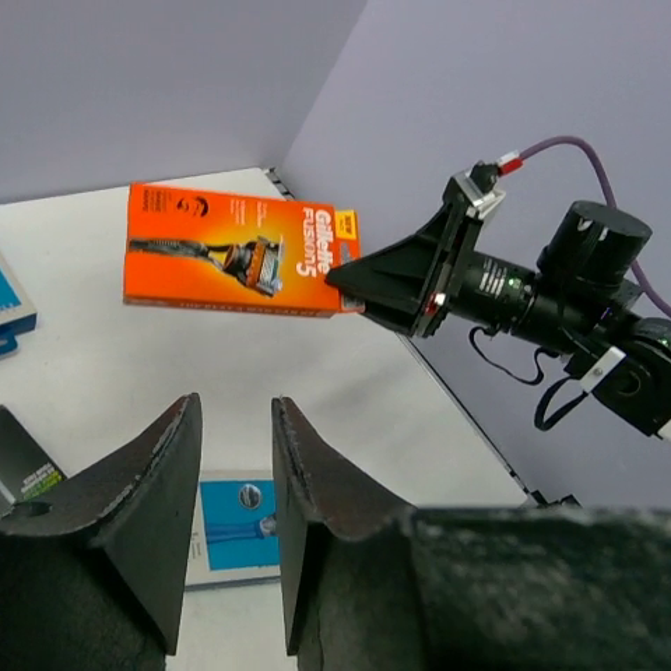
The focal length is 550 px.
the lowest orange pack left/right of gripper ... left
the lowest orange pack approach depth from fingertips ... 25.5 centimeters
